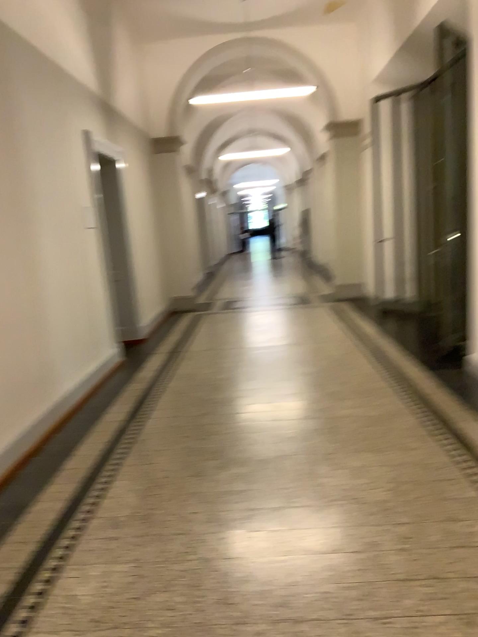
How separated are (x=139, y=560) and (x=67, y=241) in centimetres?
303

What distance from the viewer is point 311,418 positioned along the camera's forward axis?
12.8ft

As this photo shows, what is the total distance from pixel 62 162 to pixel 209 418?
2.58 meters

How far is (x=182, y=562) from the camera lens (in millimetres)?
2328

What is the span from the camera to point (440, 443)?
3352 mm

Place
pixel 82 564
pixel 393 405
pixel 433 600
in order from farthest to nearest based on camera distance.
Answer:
pixel 393 405 > pixel 82 564 > pixel 433 600

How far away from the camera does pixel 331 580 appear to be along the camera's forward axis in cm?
214

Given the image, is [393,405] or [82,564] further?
[393,405]

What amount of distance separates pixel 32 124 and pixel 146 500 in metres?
3.00

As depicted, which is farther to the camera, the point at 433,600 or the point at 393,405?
the point at 393,405

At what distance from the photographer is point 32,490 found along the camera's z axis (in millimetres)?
3137

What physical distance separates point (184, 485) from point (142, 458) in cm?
53

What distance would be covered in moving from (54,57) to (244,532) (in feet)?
14.3

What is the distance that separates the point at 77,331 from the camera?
473 centimetres

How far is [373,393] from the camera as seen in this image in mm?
4355

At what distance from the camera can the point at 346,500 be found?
107 inches

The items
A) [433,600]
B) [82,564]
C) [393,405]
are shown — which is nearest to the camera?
[433,600]

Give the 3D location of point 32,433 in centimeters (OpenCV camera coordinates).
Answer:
(-145, 81, 372)

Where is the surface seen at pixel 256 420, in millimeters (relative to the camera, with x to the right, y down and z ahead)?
(122, 771, 3941)

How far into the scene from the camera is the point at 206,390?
15.5 feet

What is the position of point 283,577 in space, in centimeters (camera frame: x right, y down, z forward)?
(18, 107, 218)

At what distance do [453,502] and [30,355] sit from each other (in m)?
2.89
